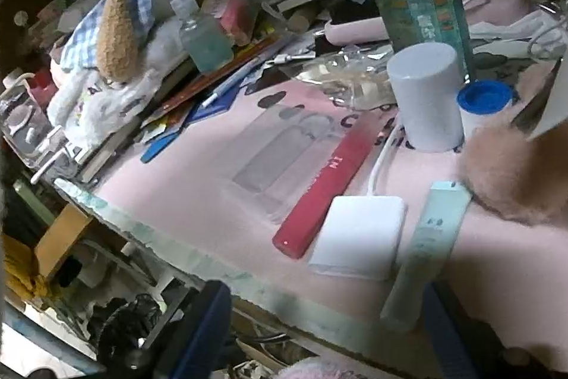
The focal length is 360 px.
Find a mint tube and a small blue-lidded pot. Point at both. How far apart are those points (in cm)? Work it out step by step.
Mint tube: pixel (423, 248), depth ≈ 15.0 cm
Small blue-lidded pot: pixel (483, 100), depth ≈ 17.0 cm
Offset across the image ≈ 8.0 cm
Depth offset = 17.0 - 15.0 = 2.0 cm
Straight-line distance = sqrt(offset across the image^2 + depth offset^2) = sqrt(8.0^2 + 2.0^2) = 8.2 cm
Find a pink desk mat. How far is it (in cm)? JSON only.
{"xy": [536, 240], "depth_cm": 14.2}
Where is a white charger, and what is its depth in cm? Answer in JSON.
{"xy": [359, 236], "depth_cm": 17.1}
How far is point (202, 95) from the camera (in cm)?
39.6
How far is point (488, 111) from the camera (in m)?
0.16
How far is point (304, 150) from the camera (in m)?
0.25
